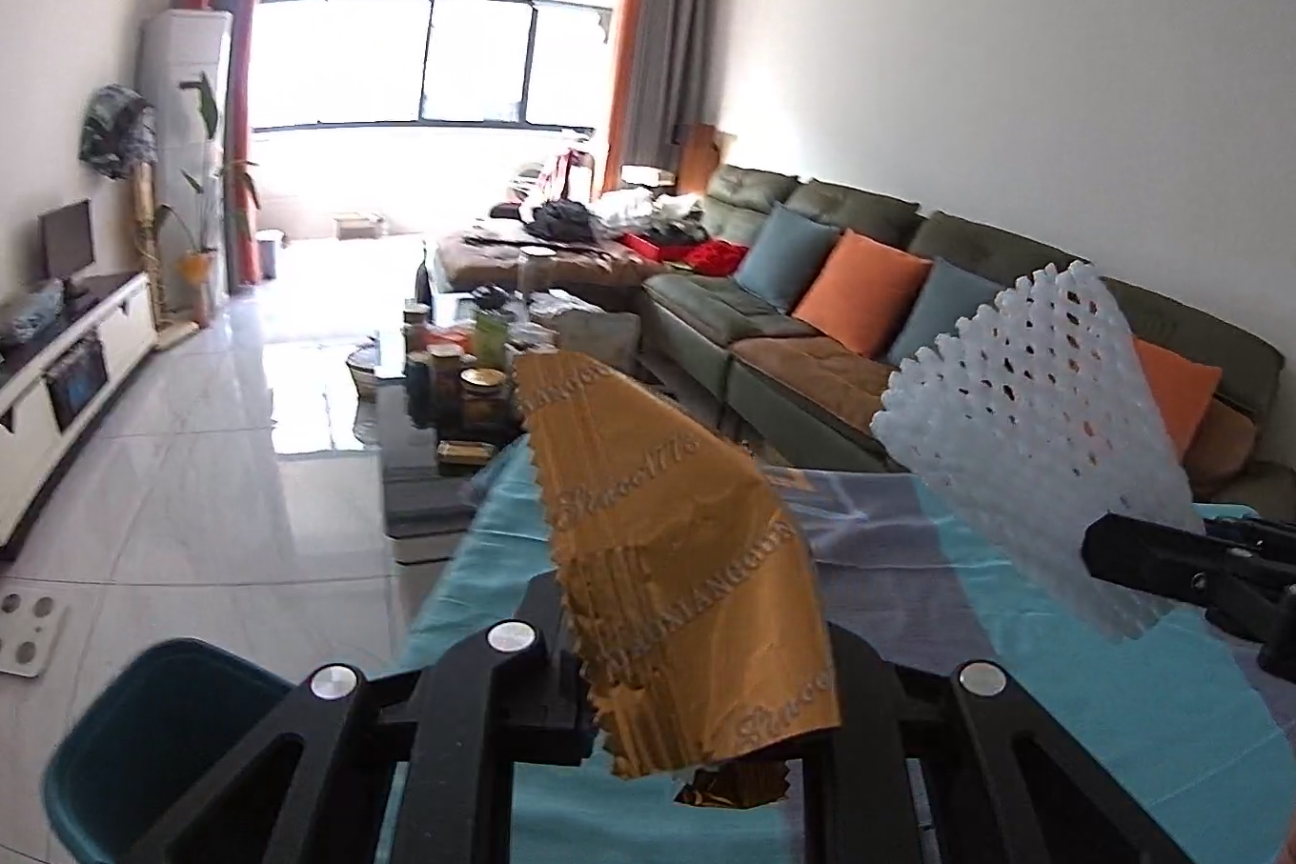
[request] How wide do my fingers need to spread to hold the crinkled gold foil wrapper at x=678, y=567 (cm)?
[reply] About 3.2 cm
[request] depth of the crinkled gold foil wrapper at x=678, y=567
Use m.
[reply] About 0.072 m
